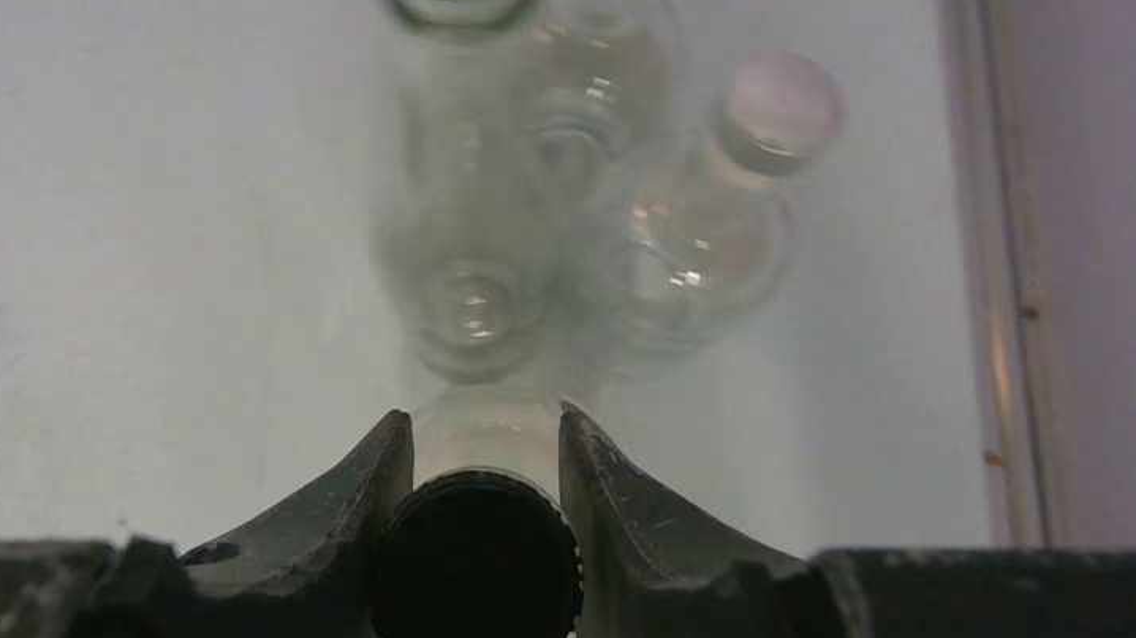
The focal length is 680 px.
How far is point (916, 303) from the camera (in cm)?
42.2
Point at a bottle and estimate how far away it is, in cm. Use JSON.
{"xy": [685, 236], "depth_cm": 26.8}
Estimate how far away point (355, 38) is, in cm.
46.1
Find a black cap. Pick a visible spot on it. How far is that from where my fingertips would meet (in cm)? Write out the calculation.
Where the fingertips would meet: at (485, 423), depth ≈ 14.9 cm
Black cap: at (475, 570), depth ≈ 8.9 cm
Ahead = object depth - fingertip depth = 8.9 - 14.9 = -6.0 cm
Right of the fingertips ≈ -0.1 cm
Down from the fingertips ≈ 1.2 cm
Straight-line distance = sqrt(ahead^2 + right^2 + down^2) = sqrt((-6.0)^2 + (-0.1)^2 + 1.2^2) = 6.1 cm
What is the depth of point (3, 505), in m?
0.390
